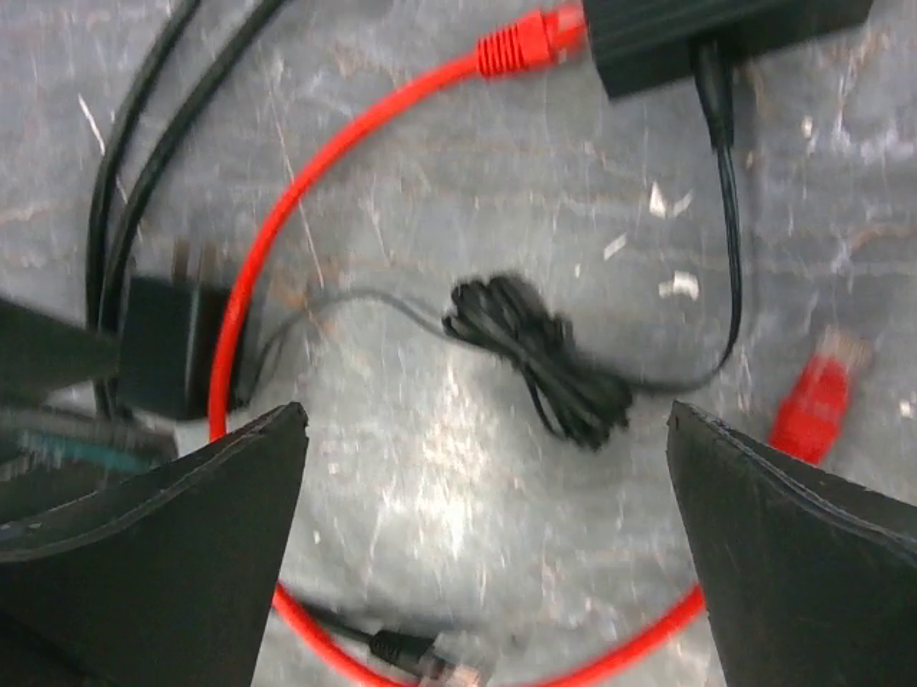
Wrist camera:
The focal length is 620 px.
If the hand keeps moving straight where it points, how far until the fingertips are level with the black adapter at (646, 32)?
About 7.2 cm.
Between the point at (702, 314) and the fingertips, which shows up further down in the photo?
The fingertips.
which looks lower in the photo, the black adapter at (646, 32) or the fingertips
The fingertips.
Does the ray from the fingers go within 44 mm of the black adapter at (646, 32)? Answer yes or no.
No.
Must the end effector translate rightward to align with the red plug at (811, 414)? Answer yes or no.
Yes.
